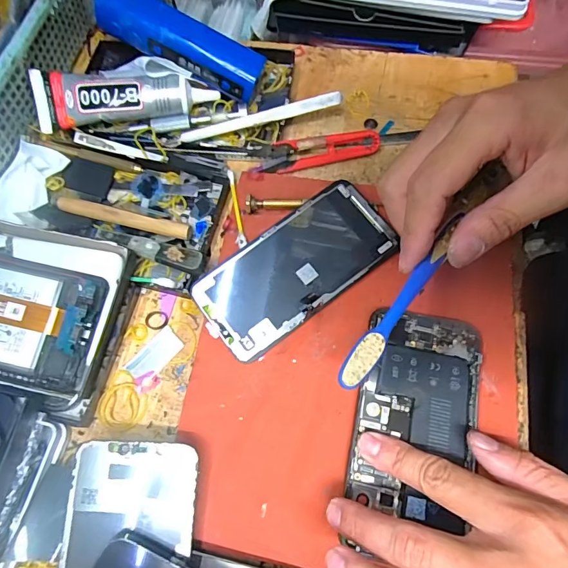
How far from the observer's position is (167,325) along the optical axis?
11.51 inches

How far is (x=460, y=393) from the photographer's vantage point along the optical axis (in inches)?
10.14

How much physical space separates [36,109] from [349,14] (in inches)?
10.94

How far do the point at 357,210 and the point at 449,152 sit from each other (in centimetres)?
10.8

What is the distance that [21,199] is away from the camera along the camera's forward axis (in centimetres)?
30.9

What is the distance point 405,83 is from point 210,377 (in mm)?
290

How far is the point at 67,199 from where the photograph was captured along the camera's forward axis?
306 millimetres

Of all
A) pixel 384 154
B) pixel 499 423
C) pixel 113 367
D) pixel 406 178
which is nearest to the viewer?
pixel 406 178

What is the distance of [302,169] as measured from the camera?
1.092 feet

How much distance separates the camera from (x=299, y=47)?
375mm

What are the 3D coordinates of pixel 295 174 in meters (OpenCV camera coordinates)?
(0.009, -0.087, 0.333)

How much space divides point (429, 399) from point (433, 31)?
0.321 m

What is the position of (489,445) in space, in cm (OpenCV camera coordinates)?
(11.2, 8.8, 22.9)

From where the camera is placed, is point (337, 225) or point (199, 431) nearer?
point (199, 431)

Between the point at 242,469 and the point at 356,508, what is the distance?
0.239 ft

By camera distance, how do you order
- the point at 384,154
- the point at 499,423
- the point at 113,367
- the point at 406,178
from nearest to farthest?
the point at 406,178 → the point at 499,423 → the point at 113,367 → the point at 384,154

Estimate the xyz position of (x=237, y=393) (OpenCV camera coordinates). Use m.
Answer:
(-0.029, 0.070, 0.269)

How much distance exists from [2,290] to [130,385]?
0.324 feet

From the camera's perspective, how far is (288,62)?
0.363 m

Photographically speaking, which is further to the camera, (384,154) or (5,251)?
(384,154)

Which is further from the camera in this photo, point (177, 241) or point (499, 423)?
point (177, 241)

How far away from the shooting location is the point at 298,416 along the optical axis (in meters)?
0.263

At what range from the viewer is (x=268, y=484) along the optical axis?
249 mm
